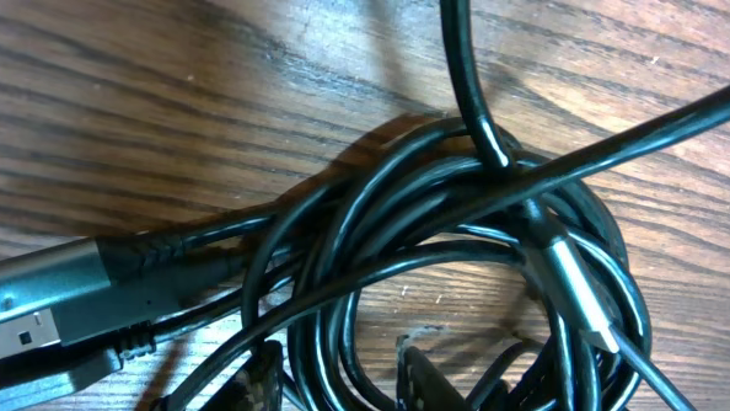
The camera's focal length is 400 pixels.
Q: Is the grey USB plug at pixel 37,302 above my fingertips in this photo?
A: Yes.
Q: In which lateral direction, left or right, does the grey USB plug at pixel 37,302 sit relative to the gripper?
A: Left.
